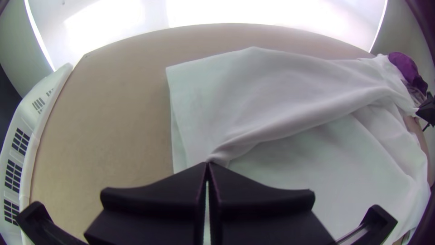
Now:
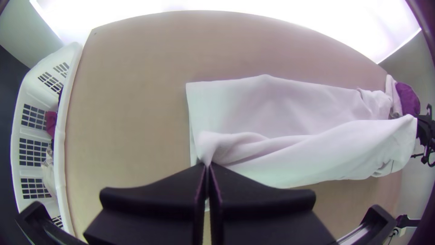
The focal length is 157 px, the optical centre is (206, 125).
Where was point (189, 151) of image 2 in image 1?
[171, 147]
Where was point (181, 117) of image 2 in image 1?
[161, 107]
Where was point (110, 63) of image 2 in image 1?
[95, 74]
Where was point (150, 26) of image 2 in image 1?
[137, 42]
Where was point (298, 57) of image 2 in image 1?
[290, 47]
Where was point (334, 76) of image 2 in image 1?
[332, 60]
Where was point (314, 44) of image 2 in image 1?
[302, 38]
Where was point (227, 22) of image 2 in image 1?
[211, 30]
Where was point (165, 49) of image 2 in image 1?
[149, 54]
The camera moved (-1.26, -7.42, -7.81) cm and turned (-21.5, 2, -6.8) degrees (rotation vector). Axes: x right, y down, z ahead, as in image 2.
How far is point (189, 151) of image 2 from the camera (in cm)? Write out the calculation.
Same point in image 1: (171, 147)
Lens distortion: small
Corrected for the turn = (171, 147) rotated by (21.5, -2, 6.8) degrees = (165, 82)
Parallax in y = 82 − 151 = -69 px
Pixels from centre = 82 − 125 = -43 px
Depth = (focal length × move down − pixels from centre × move ahead) / parallax = (157 × (-7.42) − (-43) × (-7.81)) / (-69) = (-1164.94 − 335.83) / (-69) = -1500.77 / (-69) = 21.8 cm
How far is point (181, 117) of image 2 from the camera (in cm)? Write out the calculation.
Same point in image 1: (161, 107)
Lens distortion: small
Corrected for the turn = (161, 107) rotated by (21.5, -2, 6.8) degrees = (155, 34)
Parallax in y = 34 − 117 = -83 px
Pixels from centre = 34 − 125 = -91 px
Depth = (focal length × move down − pixels from centre × move ahead) / parallax = (157 × (-7.42) − (-91) × (-7.81)) / (-83) = (-1164.94 − 710.71) / (-83) = -1875.65 / (-83) = 22.6 cm
